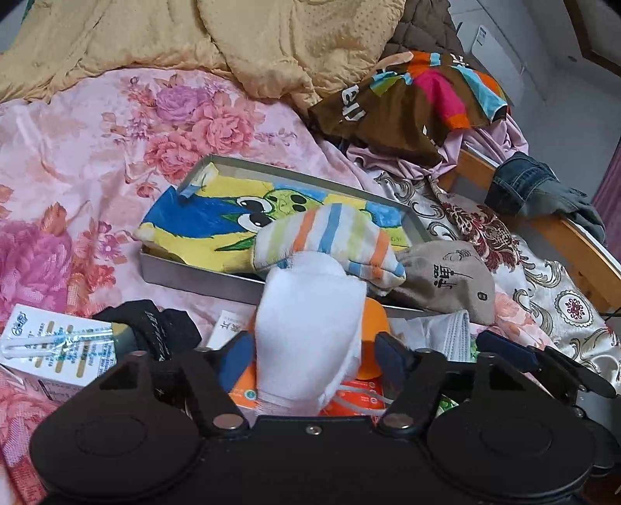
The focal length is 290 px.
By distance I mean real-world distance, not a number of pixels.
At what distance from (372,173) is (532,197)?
1.098ft

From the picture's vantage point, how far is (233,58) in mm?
529

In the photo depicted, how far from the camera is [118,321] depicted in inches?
6.18

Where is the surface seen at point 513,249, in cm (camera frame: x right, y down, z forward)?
(31.2, -3.0, 37.8)

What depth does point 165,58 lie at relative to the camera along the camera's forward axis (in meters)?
0.457

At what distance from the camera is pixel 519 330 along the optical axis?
286 mm

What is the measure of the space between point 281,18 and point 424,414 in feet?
3.278

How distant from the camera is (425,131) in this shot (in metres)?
0.544

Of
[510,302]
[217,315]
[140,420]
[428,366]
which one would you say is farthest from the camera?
[510,302]

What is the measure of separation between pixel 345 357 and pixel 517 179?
0.487 m

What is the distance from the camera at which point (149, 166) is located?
15.20 inches

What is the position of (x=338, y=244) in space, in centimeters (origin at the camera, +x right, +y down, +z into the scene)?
(2.0, -2.0, 24.3)

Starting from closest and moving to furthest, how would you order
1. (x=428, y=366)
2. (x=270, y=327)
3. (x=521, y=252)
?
(x=428, y=366)
(x=270, y=327)
(x=521, y=252)

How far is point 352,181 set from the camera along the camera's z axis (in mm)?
526

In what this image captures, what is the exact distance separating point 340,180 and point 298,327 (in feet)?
1.372

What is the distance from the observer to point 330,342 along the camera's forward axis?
0.501ft

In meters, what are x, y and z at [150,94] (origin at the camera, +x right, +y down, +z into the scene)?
(-0.326, -0.347, 0.435)

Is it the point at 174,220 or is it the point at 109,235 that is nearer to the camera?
the point at 109,235

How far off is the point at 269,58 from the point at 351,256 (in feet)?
2.116

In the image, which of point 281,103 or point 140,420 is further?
point 281,103

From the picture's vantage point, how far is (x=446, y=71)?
0.523m

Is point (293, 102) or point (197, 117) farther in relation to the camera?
point (293, 102)

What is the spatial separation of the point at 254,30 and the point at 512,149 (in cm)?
80.9
